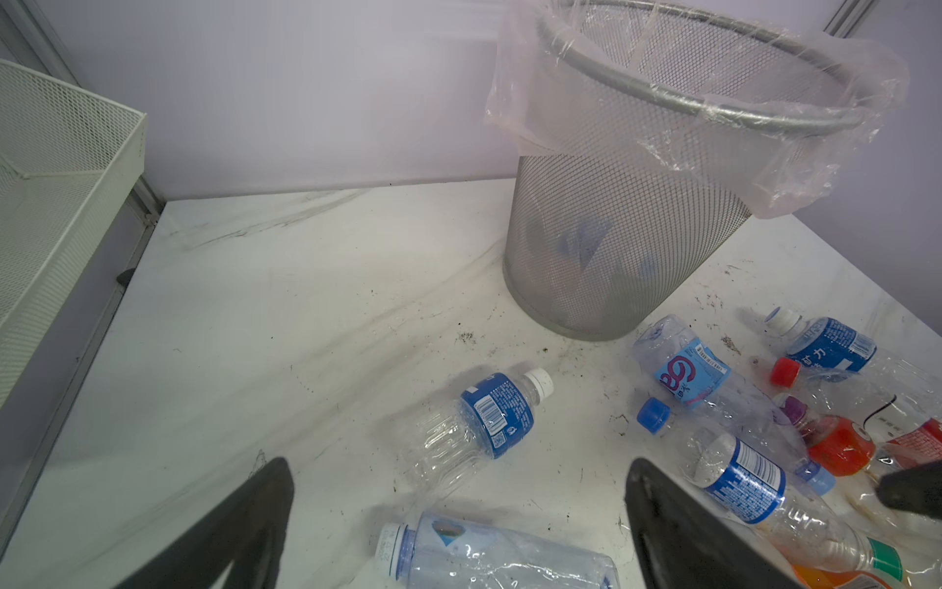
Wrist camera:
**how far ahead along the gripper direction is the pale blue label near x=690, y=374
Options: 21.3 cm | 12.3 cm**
21.3 cm

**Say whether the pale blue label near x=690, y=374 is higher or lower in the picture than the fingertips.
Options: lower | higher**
higher

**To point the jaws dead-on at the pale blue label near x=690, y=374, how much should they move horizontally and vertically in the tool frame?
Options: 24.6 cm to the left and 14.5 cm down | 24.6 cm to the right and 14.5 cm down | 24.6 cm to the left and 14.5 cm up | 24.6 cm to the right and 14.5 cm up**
24.6 cm to the right and 14.5 cm down

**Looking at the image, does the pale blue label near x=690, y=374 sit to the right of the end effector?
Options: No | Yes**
Yes

